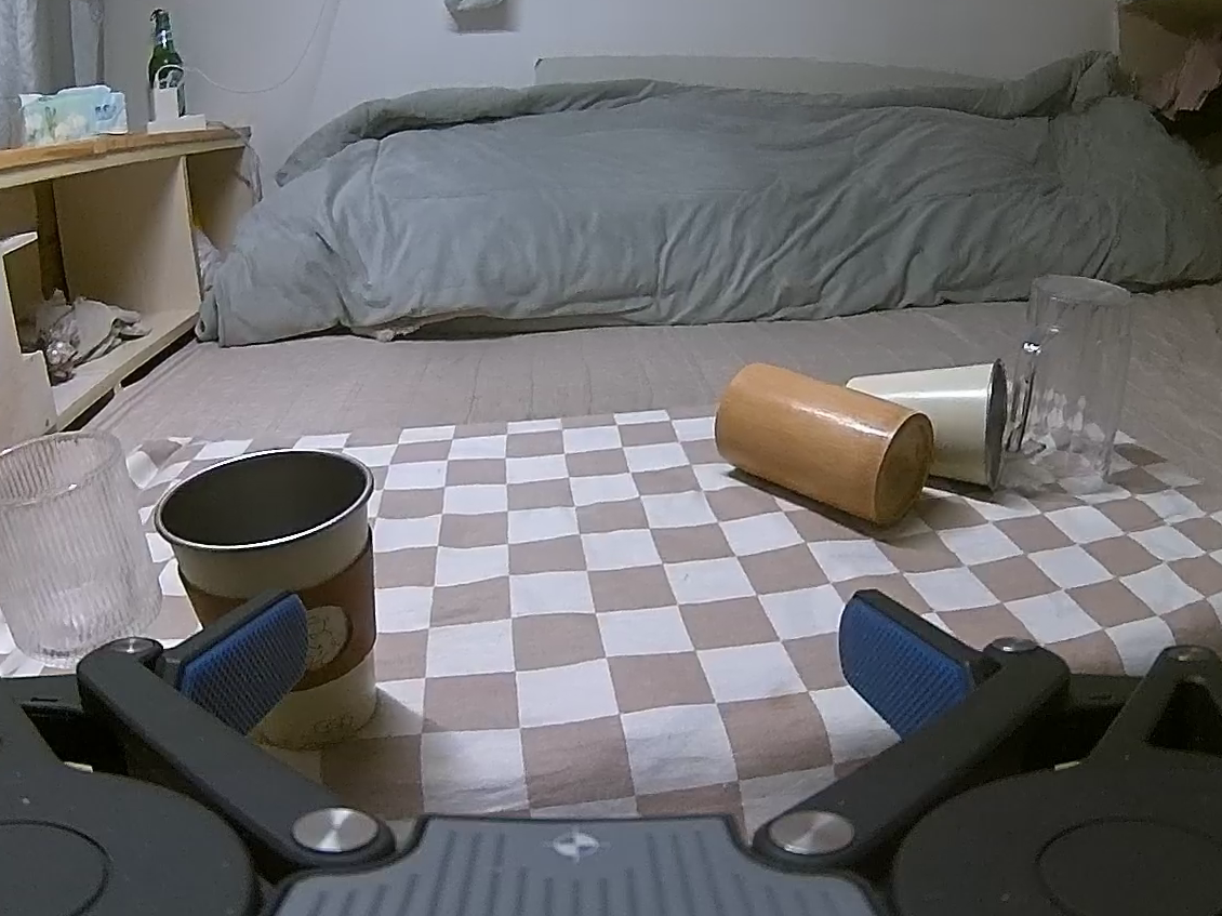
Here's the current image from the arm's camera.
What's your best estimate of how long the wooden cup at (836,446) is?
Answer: 13.6 cm.
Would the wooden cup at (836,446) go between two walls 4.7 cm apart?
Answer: Nope.
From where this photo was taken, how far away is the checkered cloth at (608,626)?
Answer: 37.5 cm.
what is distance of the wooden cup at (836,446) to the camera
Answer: 44.1 cm.
